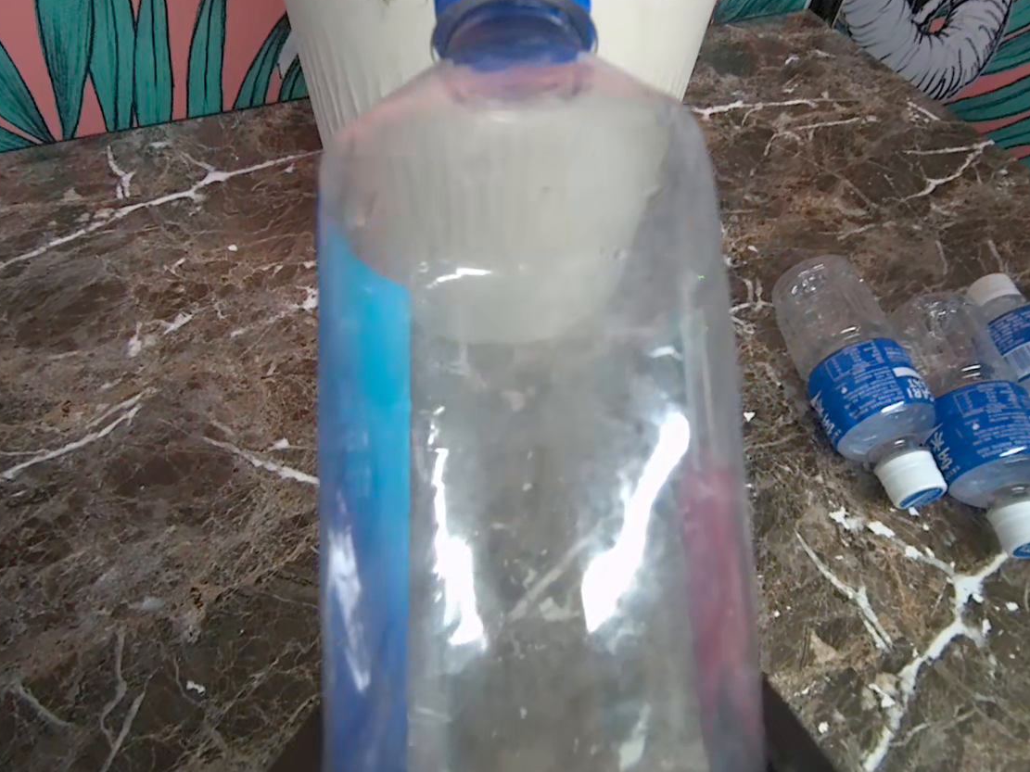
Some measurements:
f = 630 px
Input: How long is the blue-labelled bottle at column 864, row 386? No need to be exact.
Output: Somewhere around 16 centimetres.
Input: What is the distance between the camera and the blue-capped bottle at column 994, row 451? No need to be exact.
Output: Looks like 36 centimetres.
